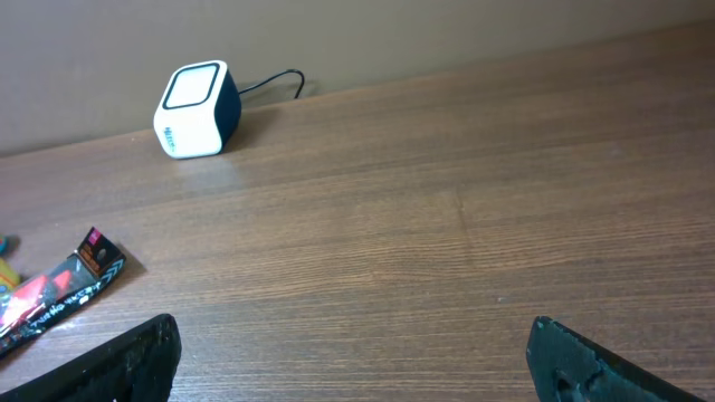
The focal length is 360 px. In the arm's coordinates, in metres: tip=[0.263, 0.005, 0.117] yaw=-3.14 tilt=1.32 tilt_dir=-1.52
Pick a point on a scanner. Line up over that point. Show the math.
Scanner: pixel (197, 109)
Where the gripper would land: below the image
Offset right in the image ≈ -0.218 m
Offset up in the image ≈ 0.373 m
Image right, in the arm's axes = (cos(yaw), sin(yaw)) = (cos(-3.14), sin(-3.14)) = (-1.000, -0.002)
Image up, in the arm's axes = (-sin(yaw), cos(yaw)) = (0.002, -1.000)
Move = offset right × image right + offset up × image up = -0.218 × (-1.000, -0.002) + 0.373 × (0.002, -1.000) = (0.219, -0.373) m
New position = tip + move = (0.263, 0.005) + (0.219, -0.373) = (0.482, -0.368) m
Distance to move = √(0.219² + (-0.373)²) = 0.433 m
Already lined up (within 0.02 m)? 0.433 ≥ 0.02, so no
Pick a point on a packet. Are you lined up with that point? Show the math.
Packet: pixel (56, 293)
Where the gripper would land: below the image
Offset right in the image ≈ -0.286 m
Offset up in the image ≈ 0.136 m
Image right, in the arm's axes = (cos(yaw), sin(yaw)) = (cos(-3.14), sin(-3.14)) = (-1.000, -0.002)
Image up, in the arm's axes = (-sin(yaw), cos(yaw)) = (0.002, -1.000)
Move = offset right × image right + offset up × image up = -0.286 × (-1.000, -0.002) + 0.136 × (0.002, -1.000) = (0.286, -0.135) m
New position = tip + move = (0.263, 0.005) + (0.286, -0.135) = (0.549, -0.130) m
Distance to move = √(0.286² + (-0.135)²) = 0.316 m
Lined up (within 0.02 m)? 0.316 ≥ 0.02, so no
